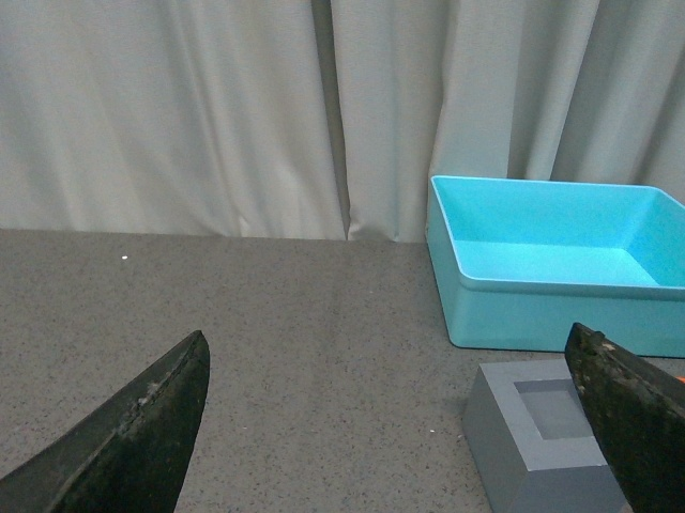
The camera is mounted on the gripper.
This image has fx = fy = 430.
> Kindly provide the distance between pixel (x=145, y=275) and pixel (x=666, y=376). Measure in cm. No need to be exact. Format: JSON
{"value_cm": 59}
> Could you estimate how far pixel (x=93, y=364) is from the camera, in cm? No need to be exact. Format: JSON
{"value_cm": 44}
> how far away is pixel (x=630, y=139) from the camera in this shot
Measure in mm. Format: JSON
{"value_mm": 582}
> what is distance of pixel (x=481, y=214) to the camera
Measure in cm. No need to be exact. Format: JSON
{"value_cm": 63}
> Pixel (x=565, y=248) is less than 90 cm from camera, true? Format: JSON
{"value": true}
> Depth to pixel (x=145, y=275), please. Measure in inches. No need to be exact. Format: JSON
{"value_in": 22}
